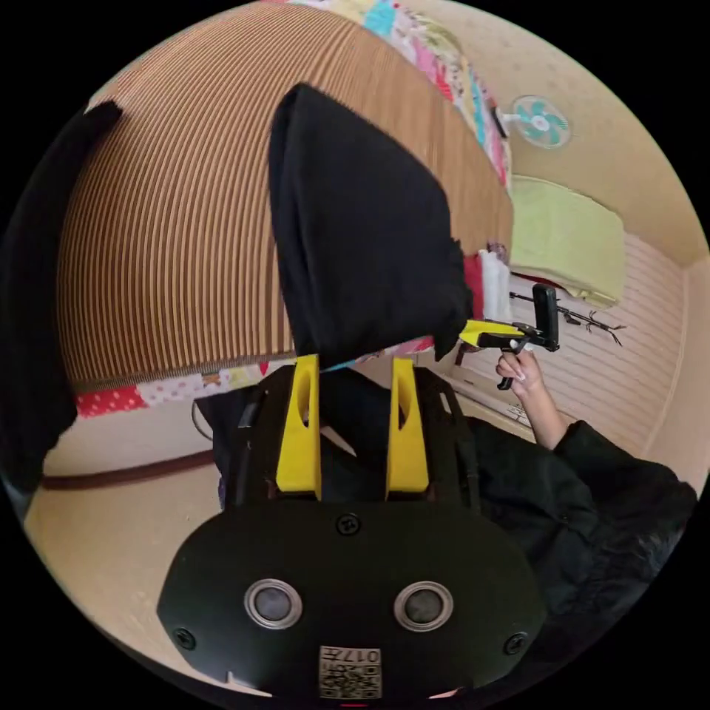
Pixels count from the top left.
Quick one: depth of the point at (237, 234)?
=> 21.5 centimeters
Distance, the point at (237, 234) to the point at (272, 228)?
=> 4.8 centimeters
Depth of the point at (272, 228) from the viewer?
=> 23.4 centimeters
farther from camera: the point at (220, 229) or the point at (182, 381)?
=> the point at (182, 381)
